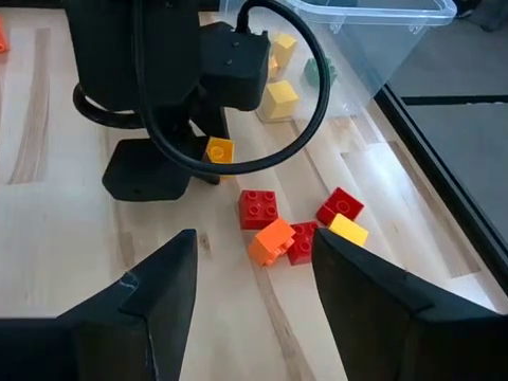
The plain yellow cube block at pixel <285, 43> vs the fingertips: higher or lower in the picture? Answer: Higher.
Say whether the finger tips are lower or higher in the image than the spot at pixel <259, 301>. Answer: Higher.
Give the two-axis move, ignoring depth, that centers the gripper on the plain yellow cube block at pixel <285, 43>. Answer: Right by 4.4 cm, up by 7.1 cm.
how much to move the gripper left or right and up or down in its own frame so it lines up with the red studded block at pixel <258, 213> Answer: Right by 1.4 cm, down by 7.3 cm.
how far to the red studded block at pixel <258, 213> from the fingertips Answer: About 20.0 cm.
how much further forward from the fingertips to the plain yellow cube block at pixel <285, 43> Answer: About 27.9 cm.
